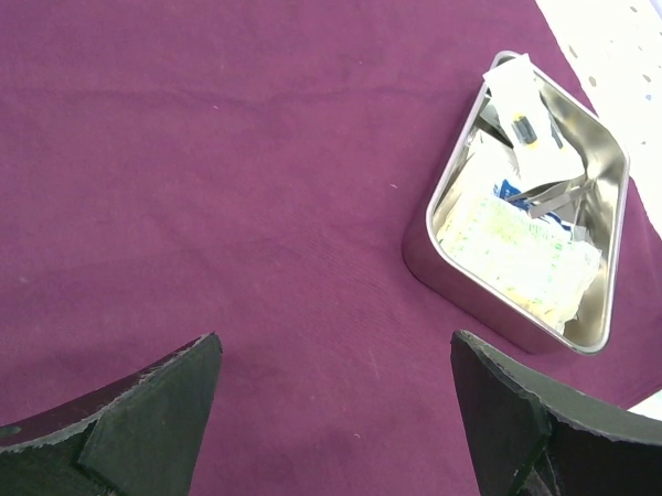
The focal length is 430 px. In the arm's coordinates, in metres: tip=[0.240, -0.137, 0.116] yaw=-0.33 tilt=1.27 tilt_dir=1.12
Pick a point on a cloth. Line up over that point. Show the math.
Cloth: at (219, 165)
Going straight down, the gripper lands at: (272, 380)
Offset right in the image ≈ -0.044 m
Offset up in the image ≈ 0.129 m
Image right, in the arm's axes = (cos(yaw), sin(yaw)) = (cos(-0.33), sin(-0.33)) = (0.946, -0.324)
Image up, in the arm's axes = (-sin(yaw), cos(yaw)) = (0.324, 0.946)
Move = offset right × image right + offset up × image up = -0.044 × (0.946, -0.324) + 0.129 × (0.324, 0.946) = (0.000, 0.136) m
New position = tip + move = (0.240, -0.137) + (0.000, 0.136) = (0.240, -0.001) m
Length of the move = √(0.000² + 0.136²) = 0.136 m
Lined up to begin with (within 0.02 m)? 0.136 ≥ 0.02, so no
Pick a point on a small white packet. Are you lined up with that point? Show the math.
Small white packet: at (547, 159)
Going straight down, the gripper lands at: (272, 380)
Offset right in the image ≈ 0.224 m
Offset up in the image ≈ 0.200 m
Image right, in the arm's axes = (cos(yaw), sin(yaw)) = (cos(-0.33), sin(-0.33)) = (0.946, -0.324)
Image up, in the arm's axes = (-sin(yaw), cos(yaw)) = (0.324, 0.946)
Move = offset right × image right + offset up × image up = 0.224 × (0.946, -0.324) + 0.200 × (0.324, 0.946) = (0.277, 0.117) m
New position = tip + move = (0.240, -0.137) + (0.277, 0.117) = (0.517, -0.020) m
Length of the move = √(0.277² + 0.117²) = 0.301 m
Lined up (within 0.02 m)? 0.301 ≥ 0.02, so no
